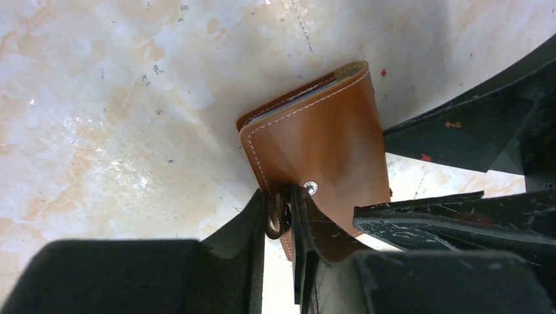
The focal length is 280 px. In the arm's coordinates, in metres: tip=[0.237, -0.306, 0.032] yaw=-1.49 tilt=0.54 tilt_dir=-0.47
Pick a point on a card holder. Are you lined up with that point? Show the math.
Card holder: pixel (311, 139)
Going straight down, the gripper lands at: (282, 193)
Gap right in the picture ≈ 0.013 m
Gap up in the picture ≈ 0.030 m
Picture right, in the arm's axes = (cos(yaw), sin(yaw)) = (cos(-1.49), sin(-1.49)) = (0.081, -0.997)
Picture up, in the arm's axes = (-sin(yaw), cos(yaw)) = (0.997, 0.081)
Move = gap right × picture right + gap up × picture up = 0.013 × (0.081, -0.997) + 0.030 × (0.997, 0.081) = (0.031, -0.011) m
Goal = tip + move = (0.237, -0.306) + (0.031, -0.011) = (0.268, -0.317) m
Length of the move = √(0.031² + (-0.011)²) = 0.033 m
Lined up (within 0.02 m)? 0.033 ≥ 0.02, so no
